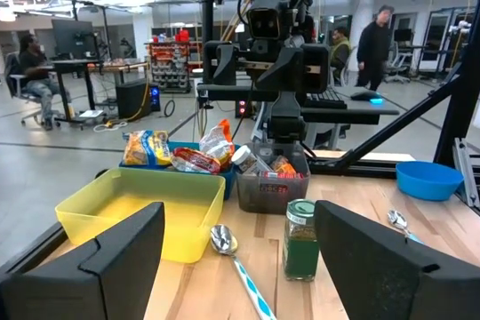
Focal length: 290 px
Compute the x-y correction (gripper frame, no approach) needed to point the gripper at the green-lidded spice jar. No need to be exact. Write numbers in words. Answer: Right by ten centimetres / down by sixteen centimetres
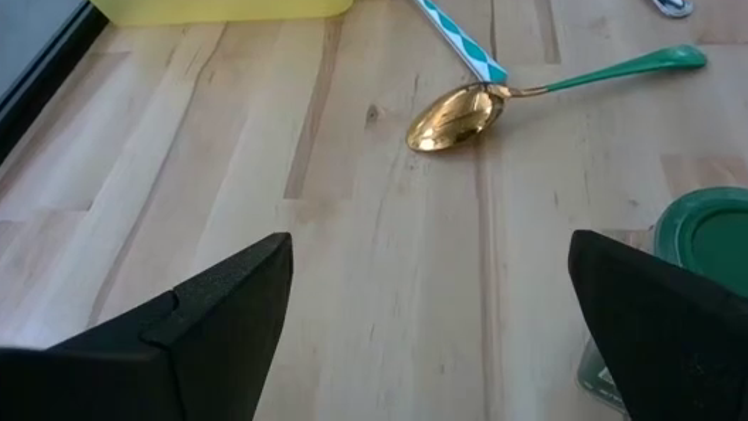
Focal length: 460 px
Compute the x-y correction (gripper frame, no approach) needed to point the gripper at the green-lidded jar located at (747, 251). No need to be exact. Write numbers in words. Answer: Right by eight centimetres / down by zero centimetres
